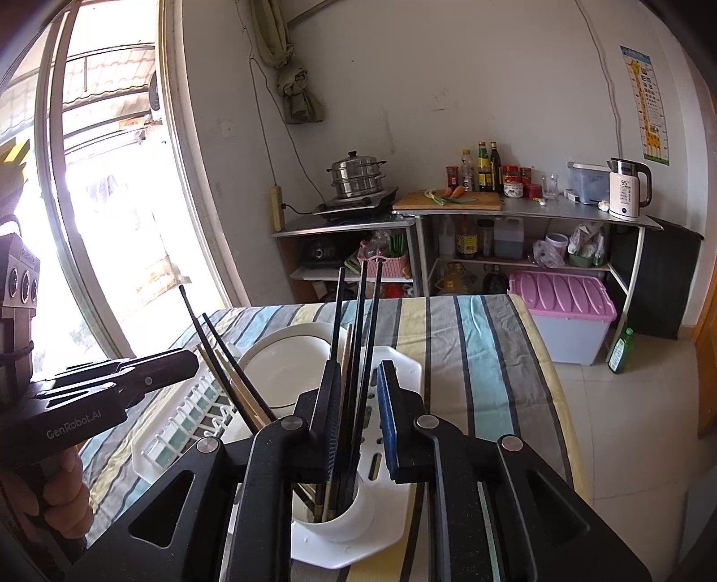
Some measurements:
* **distance camera to the desk at (484, 340):** 37.0 cm
* **depth at the surface at (428, 222):** 117.2 cm
* **the white utensil cup at (340, 519) camera distance:** 14.6 cm
